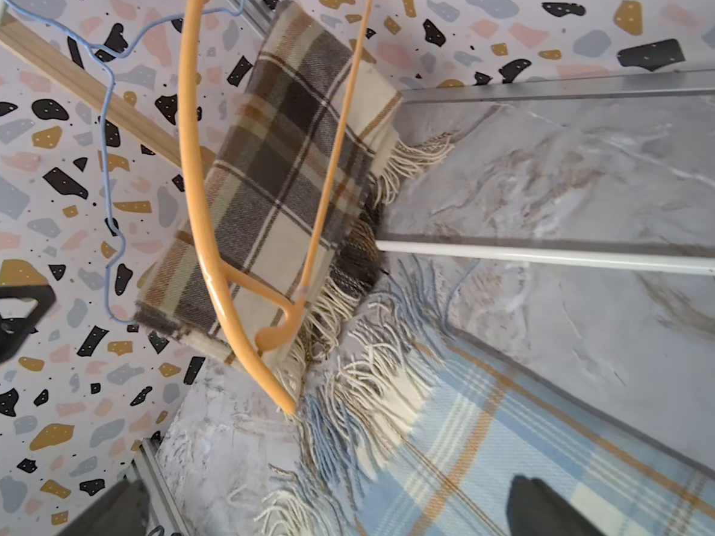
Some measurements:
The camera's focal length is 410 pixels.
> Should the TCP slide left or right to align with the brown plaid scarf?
Left
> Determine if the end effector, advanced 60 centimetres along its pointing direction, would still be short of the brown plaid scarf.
Nope
